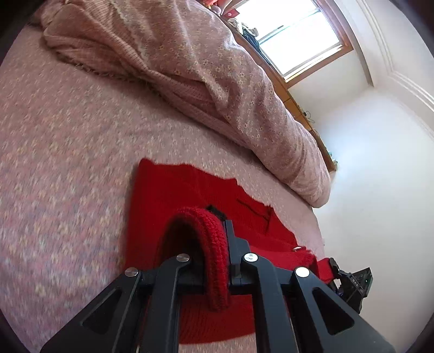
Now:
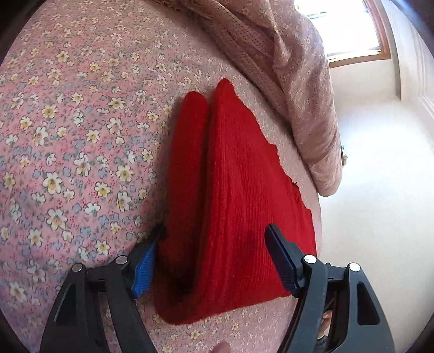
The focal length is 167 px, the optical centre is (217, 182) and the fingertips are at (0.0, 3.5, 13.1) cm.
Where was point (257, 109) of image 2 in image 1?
[213, 151]
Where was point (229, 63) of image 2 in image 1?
[180, 118]
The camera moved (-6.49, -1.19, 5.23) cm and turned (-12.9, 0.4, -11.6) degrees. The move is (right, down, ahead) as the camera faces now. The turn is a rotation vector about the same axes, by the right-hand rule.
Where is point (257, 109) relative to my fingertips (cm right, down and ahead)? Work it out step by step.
In image 1: (213, 151)
Lens distortion: too large to triangulate
Depth ≈ 28.3 cm
Right of the camera ≈ 7.3 cm
Down from the camera ≈ -13.4 cm
From the fingertips = (right, down, depth) − fingertips = (7.3, -13.4, 28.3) − (0.0, 3.5, 13.1) = (7.3, -16.9, 15.2) cm
Would closing now pinch that exact spot? no
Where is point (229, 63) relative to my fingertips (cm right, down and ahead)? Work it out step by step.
In image 1: (180, 118)
Lens distortion: too large to triangulate
Depth ≈ 23.3 cm
Right of the camera ≈ 2.1 cm
Down from the camera ≈ -20.2 cm
From the fingertips = (right, down, depth) − fingertips = (2.1, -20.2, 23.3) − (0.0, 3.5, 13.1) = (2.1, -23.7, 10.2) cm
Would closing now pinch that exact spot? no
